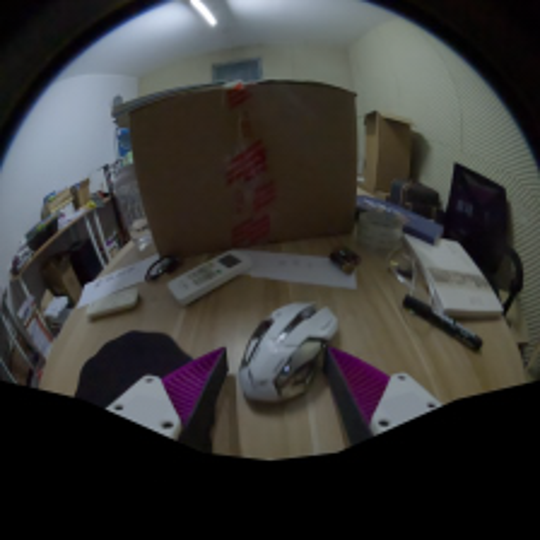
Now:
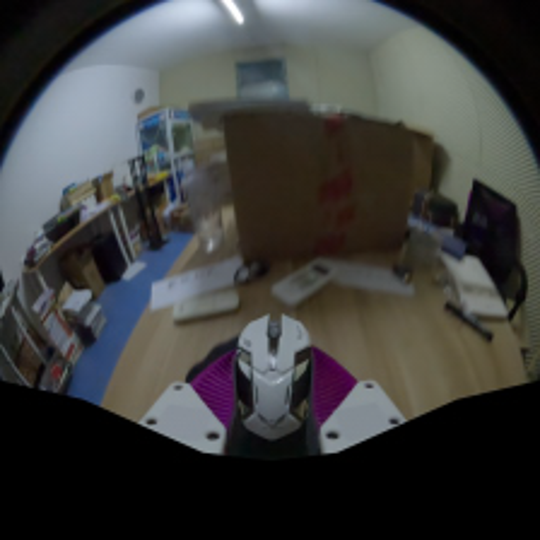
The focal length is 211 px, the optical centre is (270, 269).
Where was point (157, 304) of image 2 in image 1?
[83, 303]
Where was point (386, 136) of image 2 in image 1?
[310, 97]
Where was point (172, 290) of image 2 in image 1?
[97, 289]
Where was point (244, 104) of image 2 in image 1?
[154, 97]
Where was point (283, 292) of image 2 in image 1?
[176, 287]
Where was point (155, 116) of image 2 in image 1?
hidden
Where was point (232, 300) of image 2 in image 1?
[131, 296]
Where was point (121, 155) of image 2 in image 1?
[99, 162]
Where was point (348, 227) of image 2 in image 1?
[270, 210]
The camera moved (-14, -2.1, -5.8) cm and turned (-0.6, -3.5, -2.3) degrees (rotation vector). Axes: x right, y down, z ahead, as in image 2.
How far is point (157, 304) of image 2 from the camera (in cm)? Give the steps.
Match in image 1: (83, 303)
Lens distortion: too large to triangulate
Depth by eye ≈ 37.3 cm
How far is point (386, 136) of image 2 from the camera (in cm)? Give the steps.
Match in image 1: (310, 97)
Lens distortion: too large to triangulate
Depth by eye ≈ 31.1 cm
